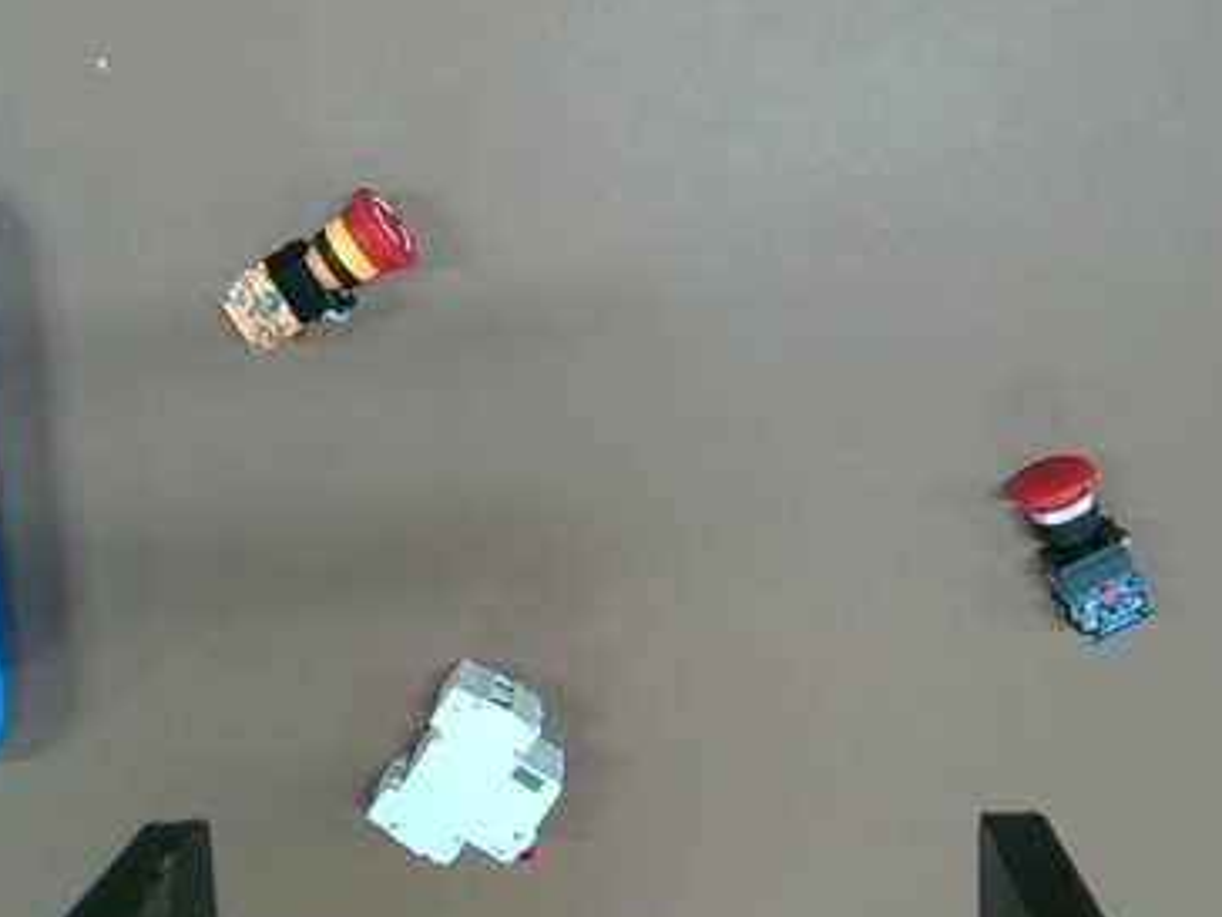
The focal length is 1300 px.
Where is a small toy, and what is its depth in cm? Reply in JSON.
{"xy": [1089, 565], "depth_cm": 57.6}
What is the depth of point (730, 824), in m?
0.615
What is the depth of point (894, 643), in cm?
60.5
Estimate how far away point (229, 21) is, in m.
0.549
